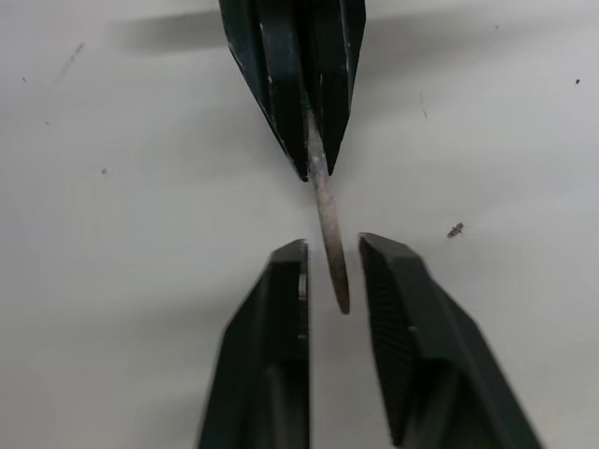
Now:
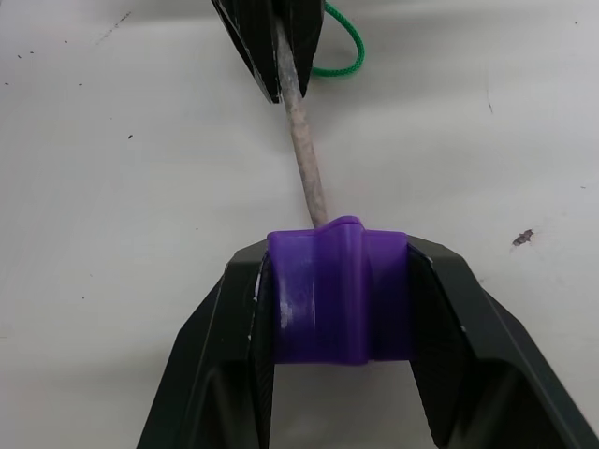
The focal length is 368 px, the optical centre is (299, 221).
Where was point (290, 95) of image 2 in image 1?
moved
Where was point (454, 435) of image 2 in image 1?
on the gripper
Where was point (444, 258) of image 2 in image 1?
on the gripper
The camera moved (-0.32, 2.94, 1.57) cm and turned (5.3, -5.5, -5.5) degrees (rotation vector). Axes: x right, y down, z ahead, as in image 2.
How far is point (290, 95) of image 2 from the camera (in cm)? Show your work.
Same point in image 1: it moved, so can't triangulate
Estimated depth: about 9.8 cm
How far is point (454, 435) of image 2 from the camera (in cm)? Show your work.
Same point in image 1: it moves with the camera, so can't triangulate
Estimated depth: about 6.6 cm
